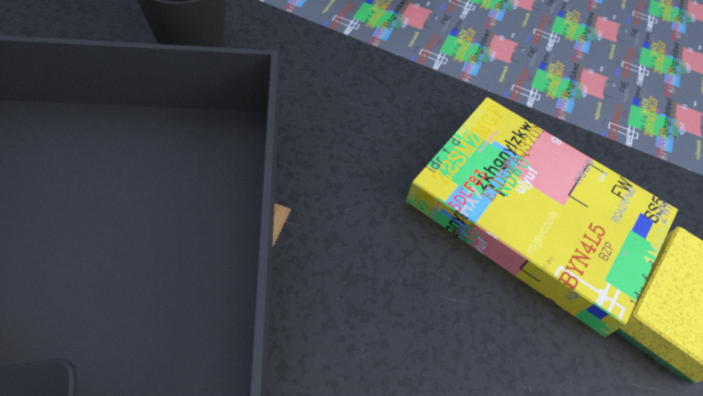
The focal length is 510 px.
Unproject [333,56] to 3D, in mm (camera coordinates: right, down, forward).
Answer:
(-20, -155, 558)

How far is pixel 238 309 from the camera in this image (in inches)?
15.33

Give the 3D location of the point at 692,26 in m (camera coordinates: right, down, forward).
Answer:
(1.305, -0.656, 1.956)

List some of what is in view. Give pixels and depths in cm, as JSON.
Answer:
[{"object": "book", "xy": [546, 214], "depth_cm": 43.6}]

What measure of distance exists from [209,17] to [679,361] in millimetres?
489

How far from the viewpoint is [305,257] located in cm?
42.4

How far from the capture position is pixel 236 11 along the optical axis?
1.903 ft

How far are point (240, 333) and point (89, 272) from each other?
127 millimetres

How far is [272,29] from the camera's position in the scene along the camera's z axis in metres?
0.570

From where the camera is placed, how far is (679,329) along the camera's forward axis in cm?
38.9

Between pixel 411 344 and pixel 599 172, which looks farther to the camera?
pixel 599 172

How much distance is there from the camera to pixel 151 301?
38.6cm

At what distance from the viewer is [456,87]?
552mm

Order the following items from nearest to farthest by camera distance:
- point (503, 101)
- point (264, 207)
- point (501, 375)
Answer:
point (264, 207) < point (501, 375) < point (503, 101)

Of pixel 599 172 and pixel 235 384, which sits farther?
pixel 599 172

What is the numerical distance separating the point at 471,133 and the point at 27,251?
0.387 metres

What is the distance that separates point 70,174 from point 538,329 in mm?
412

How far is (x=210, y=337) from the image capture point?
1.234 feet
